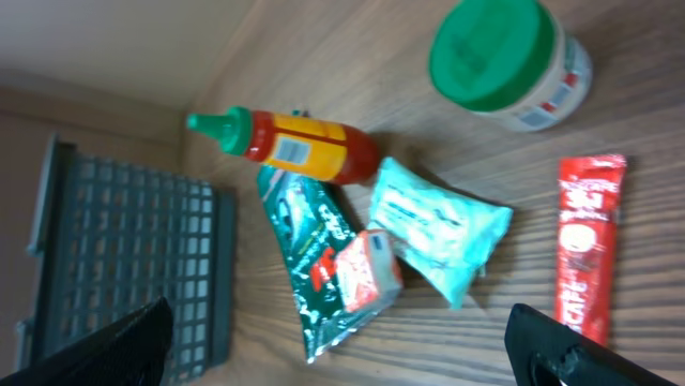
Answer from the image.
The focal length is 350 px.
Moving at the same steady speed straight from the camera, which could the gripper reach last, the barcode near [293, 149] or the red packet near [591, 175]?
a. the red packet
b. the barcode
b
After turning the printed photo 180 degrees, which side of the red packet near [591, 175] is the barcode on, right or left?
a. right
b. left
a
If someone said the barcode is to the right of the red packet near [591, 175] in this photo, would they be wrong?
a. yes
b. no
a
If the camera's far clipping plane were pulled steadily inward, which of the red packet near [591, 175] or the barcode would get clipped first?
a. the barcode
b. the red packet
a
